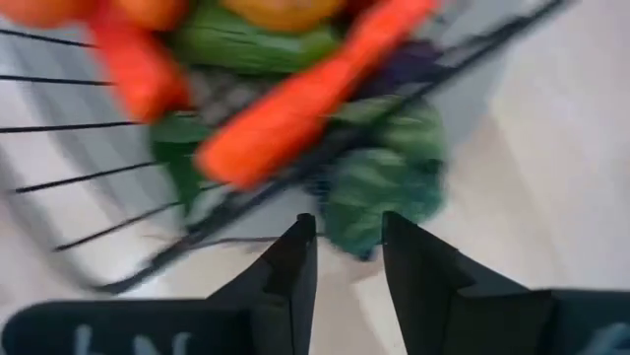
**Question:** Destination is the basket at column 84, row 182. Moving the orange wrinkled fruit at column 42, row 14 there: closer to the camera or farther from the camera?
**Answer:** Farther.

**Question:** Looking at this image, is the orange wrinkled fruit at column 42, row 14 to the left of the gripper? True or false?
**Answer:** True.

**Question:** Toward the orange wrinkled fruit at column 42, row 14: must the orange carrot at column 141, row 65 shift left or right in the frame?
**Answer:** Left.

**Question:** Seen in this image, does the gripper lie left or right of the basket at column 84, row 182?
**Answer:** Right.

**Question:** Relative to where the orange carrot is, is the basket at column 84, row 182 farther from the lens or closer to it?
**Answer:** Farther.

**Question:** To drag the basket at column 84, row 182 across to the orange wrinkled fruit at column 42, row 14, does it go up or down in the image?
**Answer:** Up.

